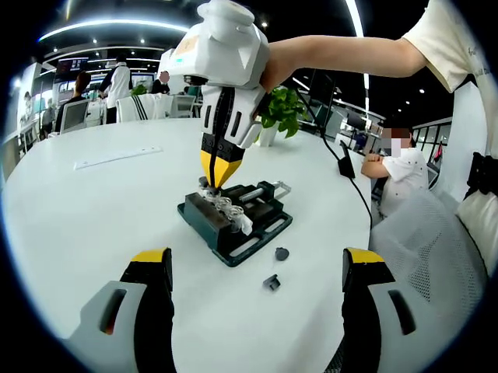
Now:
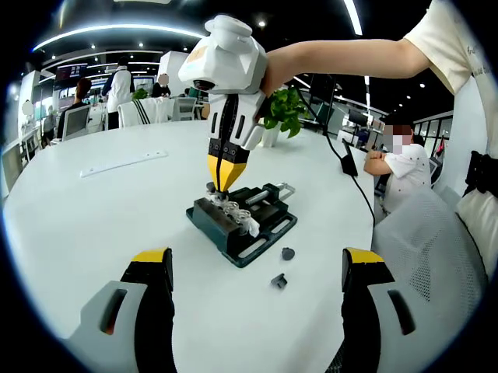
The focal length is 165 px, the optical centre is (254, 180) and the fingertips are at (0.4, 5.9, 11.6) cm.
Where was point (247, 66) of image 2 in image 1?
[246, 60]
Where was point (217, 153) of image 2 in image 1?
[210, 149]
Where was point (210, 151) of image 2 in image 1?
[203, 146]
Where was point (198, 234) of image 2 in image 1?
[188, 230]
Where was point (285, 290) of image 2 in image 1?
[278, 291]
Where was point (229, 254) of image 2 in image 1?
[219, 252]
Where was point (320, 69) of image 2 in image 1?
[320, 65]
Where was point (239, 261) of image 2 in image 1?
[230, 260]
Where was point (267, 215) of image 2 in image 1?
[260, 213]
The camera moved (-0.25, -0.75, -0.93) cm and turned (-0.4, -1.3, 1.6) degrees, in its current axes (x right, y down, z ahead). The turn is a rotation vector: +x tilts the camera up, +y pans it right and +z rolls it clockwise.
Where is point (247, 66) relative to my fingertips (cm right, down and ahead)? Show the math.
Same point in image 1: (246, 60)
Lens distortion: too large to triangulate
Estimated depth ≈ 12.5 cm
Right of the camera ≈ -0.7 cm
Down from the camera ≈ -10.4 cm
From the fingertips = (right, down, depth) − fingertips = (-0.7, -10.4, 12.5) − (0.4, 5.9, 11.6) = (-1.1, -16.3, 0.9) cm
Would the fingertips close on that exact spot? no
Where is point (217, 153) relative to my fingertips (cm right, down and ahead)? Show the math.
Same point in image 1: (210, 149)
Lens distortion: small
With the camera's turn undone = (210, 149) rotated by (0.4, 1.3, -1.6) degrees = (213, 149)
Disparity in x = 213 − 217 = -4 px, too small to triangulate
Estimated depth ≈ 20.1 cm
Right of the camera = (x − centre x) × depth / focal length = (217 − 254) × 20.1 / 165 = -4.5 cm
Down from the camera = (y − centre y) × depth / focal length = (153 − 180) × 20.1 / 165 = -3.3 cm
From the fingertips = (right, down, depth) − fingertips = (-4.5, -3.3, 20.1) − (0.4, 5.9, 11.6) = (-4.9, -9.2, 8.5) cm
Would the fingertips close on that exact spot? no
